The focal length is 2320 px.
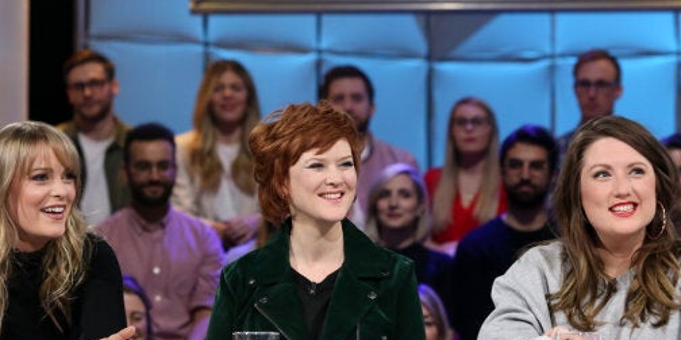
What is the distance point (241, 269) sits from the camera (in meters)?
5.62

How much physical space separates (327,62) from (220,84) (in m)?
0.65

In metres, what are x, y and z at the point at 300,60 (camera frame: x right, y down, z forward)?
(-0.19, -0.52, 11.07)

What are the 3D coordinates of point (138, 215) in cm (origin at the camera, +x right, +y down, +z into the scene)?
(-90, 20, 1031)

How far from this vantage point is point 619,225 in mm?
5431

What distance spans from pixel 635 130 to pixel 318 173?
2.51 ft

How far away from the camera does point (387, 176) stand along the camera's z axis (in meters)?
10.3

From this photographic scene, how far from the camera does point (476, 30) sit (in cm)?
1126

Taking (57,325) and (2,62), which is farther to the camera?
(2,62)

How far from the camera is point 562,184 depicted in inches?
226

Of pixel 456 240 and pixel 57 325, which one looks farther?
pixel 456 240

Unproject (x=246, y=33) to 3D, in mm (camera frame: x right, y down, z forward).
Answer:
(-448, -654, 11085)

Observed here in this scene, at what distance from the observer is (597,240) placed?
5674mm

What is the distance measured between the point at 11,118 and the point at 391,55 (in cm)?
184

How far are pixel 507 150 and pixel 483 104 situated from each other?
20.6 inches

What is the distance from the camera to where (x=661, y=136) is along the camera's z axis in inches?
424

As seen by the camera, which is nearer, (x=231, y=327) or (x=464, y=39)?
(x=231, y=327)

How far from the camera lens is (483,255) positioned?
973 cm

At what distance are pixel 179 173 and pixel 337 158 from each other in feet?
16.7

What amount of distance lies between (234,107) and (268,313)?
17.1 ft

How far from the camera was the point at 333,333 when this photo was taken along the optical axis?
5390 mm
